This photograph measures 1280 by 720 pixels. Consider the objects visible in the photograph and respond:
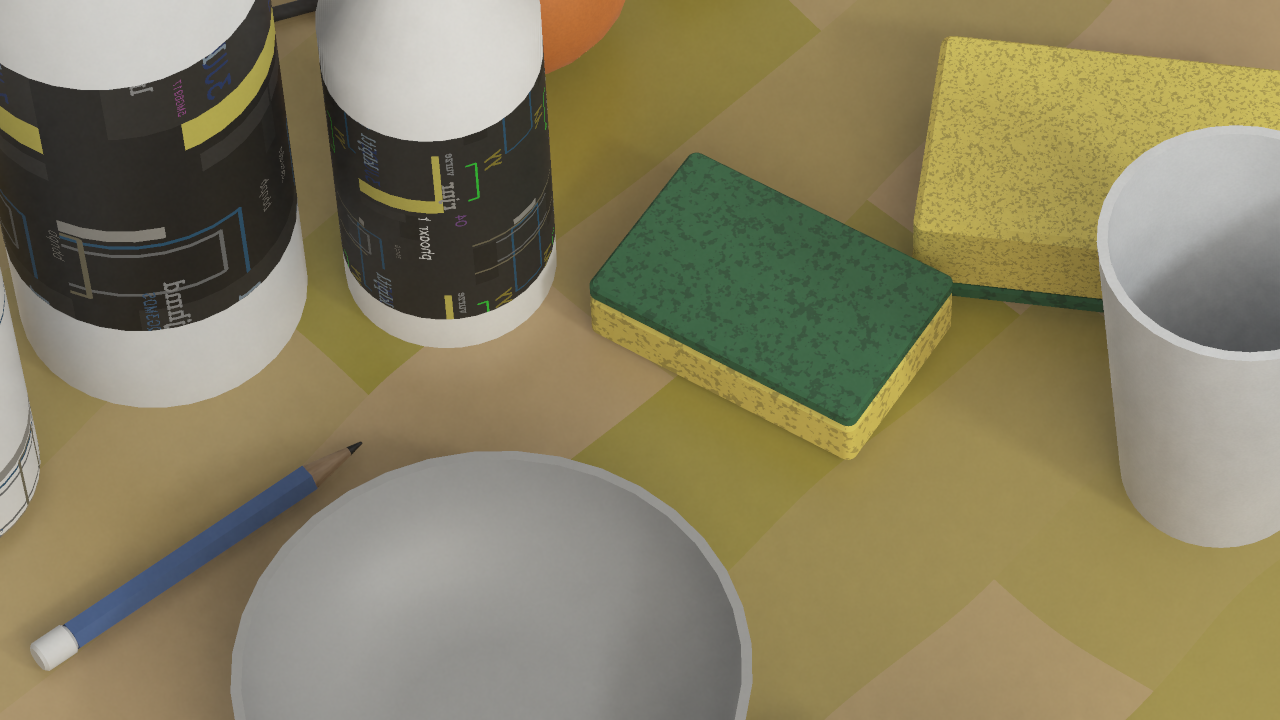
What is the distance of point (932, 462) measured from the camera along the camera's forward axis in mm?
1540

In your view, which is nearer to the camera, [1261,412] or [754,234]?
[1261,412]

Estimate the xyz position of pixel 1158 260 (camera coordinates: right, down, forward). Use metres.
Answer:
(0.149, -0.029, 1.495)

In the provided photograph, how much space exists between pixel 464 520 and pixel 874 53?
22.3 centimetres

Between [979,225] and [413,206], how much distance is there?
0.17 metres

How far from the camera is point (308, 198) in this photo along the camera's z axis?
1601 millimetres

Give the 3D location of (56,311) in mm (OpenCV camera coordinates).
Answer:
(-171, -14, 1531)

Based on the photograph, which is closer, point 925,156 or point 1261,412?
point 1261,412

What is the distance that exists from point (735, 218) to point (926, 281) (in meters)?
0.06

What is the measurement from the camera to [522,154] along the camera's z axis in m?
1.51

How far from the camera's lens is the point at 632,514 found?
1496mm

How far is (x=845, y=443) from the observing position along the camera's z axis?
1532mm

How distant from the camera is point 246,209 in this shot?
4.927ft

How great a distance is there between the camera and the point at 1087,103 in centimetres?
157.1

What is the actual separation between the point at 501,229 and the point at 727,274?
0.07 metres

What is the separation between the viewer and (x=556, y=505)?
4.938 ft

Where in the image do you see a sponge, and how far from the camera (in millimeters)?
(771, 305), 1543 millimeters
